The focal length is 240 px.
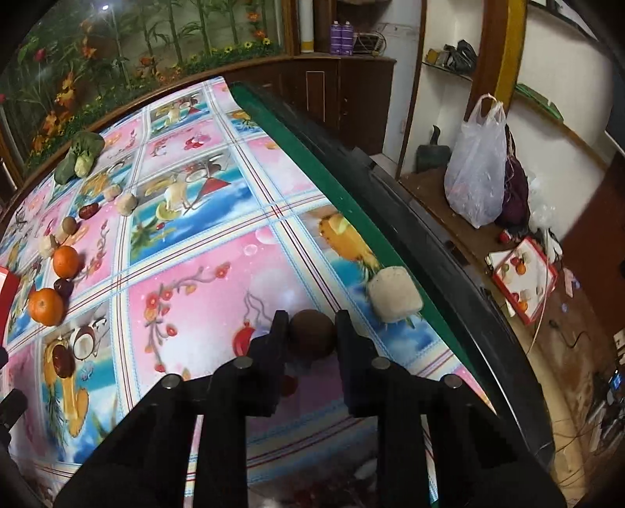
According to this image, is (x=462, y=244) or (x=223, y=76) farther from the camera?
(x=223, y=76)

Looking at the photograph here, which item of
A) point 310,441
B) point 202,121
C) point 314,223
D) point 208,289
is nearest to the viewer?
point 310,441

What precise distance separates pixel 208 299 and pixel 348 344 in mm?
88

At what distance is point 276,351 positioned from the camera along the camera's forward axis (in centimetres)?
8.5

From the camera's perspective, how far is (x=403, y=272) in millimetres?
114

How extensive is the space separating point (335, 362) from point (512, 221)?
817mm

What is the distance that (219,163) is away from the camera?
0.729ft

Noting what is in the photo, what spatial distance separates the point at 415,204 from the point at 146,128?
18.36 inches

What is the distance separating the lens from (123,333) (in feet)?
0.386

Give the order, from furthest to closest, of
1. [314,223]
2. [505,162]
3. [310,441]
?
[505,162] → [314,223] → [310,441]

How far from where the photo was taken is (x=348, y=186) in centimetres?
18.8

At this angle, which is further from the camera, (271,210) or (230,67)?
(230,67)

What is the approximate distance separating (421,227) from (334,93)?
121.9 centimetres

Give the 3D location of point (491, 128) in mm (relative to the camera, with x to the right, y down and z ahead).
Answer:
(543, -386, 486)

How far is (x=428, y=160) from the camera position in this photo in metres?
1.003

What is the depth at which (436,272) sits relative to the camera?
13.2 centimetres

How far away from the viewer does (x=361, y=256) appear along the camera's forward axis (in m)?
0.147

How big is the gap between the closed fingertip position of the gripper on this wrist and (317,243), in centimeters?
5.2

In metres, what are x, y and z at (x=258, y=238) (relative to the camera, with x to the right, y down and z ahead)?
(-0.034, -0.013, 0.160)

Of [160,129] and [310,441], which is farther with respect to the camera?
[160,129]

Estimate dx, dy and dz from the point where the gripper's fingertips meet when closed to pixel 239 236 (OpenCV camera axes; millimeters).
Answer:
(-49, -52, 32)

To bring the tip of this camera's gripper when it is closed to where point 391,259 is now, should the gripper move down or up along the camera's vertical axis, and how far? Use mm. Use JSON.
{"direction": "up", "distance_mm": 35}

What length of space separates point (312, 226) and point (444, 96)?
3.851 feet

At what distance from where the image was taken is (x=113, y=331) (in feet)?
0.386

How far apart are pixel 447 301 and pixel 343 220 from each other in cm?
8.8

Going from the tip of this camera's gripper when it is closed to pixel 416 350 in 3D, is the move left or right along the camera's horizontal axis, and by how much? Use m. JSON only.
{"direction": "right", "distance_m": 0.053}

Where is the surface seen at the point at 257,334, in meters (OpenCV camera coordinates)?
(-0.028, 0.040, 0.120)
